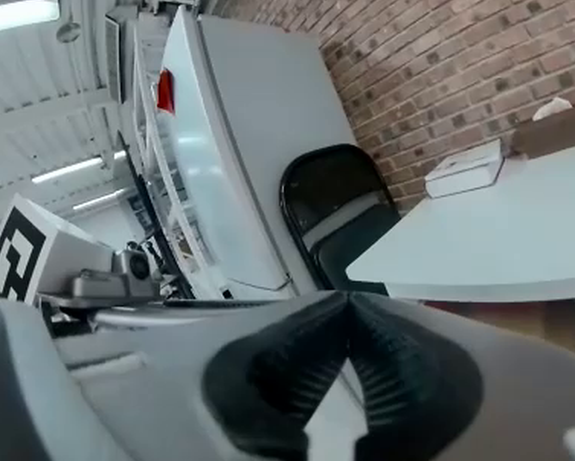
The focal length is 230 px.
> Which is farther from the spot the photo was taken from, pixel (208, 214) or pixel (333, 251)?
pixel (208, 214)
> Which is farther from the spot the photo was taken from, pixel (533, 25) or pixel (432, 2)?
pixel (432, 2)
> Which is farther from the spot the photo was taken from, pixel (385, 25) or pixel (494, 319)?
pixel (385, 25)
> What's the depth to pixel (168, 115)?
828 mm
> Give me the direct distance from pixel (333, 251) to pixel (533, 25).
922 mm
